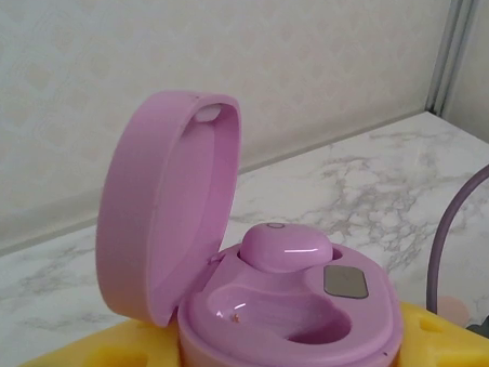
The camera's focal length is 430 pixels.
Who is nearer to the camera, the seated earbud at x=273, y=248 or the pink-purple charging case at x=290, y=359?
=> The pink-purple charging case.
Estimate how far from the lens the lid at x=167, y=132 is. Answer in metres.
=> 0.061 metres.
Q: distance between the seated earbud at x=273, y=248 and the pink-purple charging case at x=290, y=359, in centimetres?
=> 3.4 centimetres.
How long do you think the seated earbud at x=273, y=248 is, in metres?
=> 0.021 metres.
